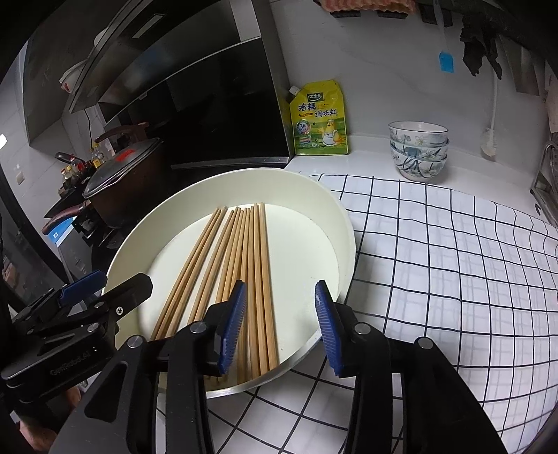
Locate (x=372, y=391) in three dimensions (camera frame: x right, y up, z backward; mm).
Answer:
(26, -43, -45)

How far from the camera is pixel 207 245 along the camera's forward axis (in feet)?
0.925

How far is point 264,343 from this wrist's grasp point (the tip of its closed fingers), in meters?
0.074

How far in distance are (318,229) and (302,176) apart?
0.223 ft

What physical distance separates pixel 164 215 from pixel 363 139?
17.29 inches

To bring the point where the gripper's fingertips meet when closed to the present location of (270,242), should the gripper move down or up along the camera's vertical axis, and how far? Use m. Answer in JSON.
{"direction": "up", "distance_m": 0.031}

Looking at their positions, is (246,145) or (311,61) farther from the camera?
(246,145)

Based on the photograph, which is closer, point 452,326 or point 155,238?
point 452,326

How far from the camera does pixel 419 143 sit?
26.9cm

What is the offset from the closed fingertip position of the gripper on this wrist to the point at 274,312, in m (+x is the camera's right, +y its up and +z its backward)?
(-0.007, -0.035, -0.071)

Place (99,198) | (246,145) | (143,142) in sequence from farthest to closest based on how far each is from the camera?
(246,145), (143,142), (99,198)

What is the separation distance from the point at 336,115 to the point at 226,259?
384mm

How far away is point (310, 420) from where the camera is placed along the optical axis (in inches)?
5.32

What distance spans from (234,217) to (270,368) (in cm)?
21.7

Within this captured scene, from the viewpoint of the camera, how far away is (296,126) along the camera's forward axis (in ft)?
1.492

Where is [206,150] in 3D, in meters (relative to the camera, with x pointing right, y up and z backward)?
(-0.212, 0.252, -0.556)

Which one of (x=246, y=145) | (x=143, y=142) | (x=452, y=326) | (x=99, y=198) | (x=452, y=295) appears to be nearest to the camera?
(x=452, y=326)

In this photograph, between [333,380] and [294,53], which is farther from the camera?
[294,53]

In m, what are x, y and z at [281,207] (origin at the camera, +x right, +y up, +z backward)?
(0.002, 0.044, -0.308)

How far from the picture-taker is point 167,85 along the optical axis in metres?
0.421

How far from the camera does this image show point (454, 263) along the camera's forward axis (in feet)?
0.678

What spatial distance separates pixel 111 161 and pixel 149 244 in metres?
0.176

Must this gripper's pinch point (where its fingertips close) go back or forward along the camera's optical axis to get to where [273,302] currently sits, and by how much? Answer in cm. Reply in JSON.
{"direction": "forward", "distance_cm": 7.8}

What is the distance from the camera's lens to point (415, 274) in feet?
0.706

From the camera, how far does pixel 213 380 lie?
15.5 cm

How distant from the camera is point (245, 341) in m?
0.183

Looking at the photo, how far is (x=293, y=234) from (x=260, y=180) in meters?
0.095
